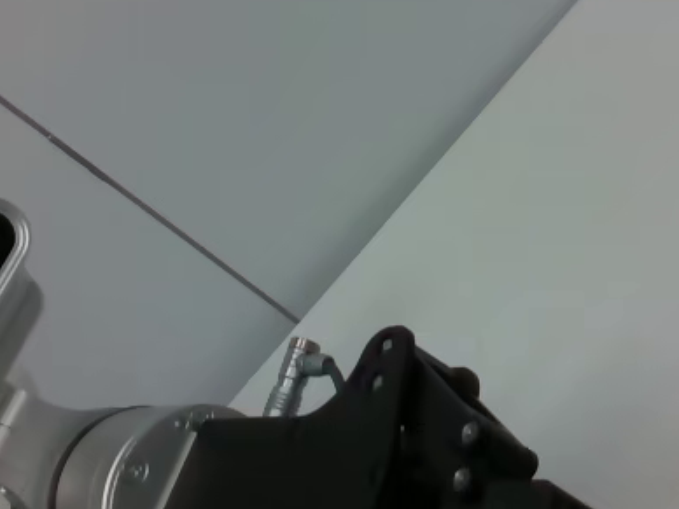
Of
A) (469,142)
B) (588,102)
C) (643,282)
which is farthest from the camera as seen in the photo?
(469,142)

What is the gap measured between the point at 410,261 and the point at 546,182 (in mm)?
108

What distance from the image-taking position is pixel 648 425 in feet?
1.52

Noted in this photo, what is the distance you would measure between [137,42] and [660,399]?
15.76 inches

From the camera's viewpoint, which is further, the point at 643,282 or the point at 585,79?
the point at 585,79

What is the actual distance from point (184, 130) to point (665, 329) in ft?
1.18

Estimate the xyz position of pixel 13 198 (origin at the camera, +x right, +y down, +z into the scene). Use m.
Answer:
(-0.210, -0.037, 0.693)

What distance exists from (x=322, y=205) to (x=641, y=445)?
1.171 ft

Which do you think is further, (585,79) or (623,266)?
(585,79)

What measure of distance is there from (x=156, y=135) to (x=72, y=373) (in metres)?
0.18

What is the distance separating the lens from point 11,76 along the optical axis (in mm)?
666

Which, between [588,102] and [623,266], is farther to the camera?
[588,102]

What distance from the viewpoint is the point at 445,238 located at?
0.67 m

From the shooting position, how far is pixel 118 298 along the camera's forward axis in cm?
74.1

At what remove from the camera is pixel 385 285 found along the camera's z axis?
0.69m

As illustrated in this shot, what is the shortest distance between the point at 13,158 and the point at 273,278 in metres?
0.20

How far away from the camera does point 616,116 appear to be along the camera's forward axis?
0.62m

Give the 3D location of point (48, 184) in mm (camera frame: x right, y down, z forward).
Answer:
(-190, -46, 698)

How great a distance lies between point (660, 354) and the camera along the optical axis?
0.48 meters

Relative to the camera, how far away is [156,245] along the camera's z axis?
2.419 ft

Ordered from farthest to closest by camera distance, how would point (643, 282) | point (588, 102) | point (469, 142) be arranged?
1. point (469, 142)
2. point (588, 102)
3. point (643, 282)

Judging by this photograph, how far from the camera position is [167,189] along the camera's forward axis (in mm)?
725

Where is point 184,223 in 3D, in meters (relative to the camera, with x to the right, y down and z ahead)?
(-0.107, -0.022, 0.737)
